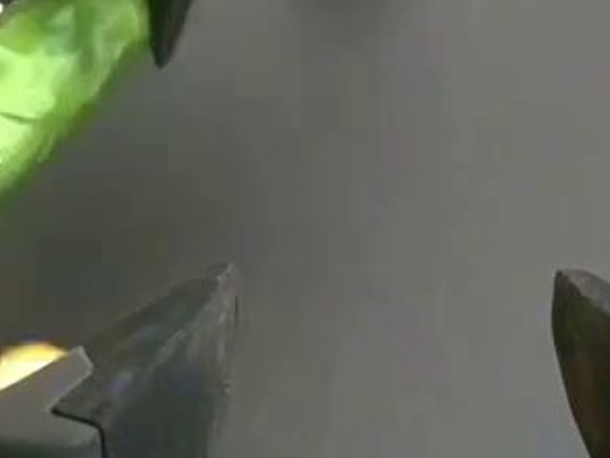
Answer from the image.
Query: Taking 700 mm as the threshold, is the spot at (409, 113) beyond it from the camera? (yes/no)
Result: No
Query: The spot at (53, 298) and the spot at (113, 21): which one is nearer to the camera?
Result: The spot at (113, 21)
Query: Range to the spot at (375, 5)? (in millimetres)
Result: ~406 mm
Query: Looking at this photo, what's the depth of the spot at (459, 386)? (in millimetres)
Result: ~271 mm
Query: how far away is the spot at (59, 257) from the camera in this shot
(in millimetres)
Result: ~312 mm
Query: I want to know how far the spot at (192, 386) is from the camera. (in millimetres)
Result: ~84 mm
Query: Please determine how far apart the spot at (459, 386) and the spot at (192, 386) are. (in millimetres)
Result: ~207 mm
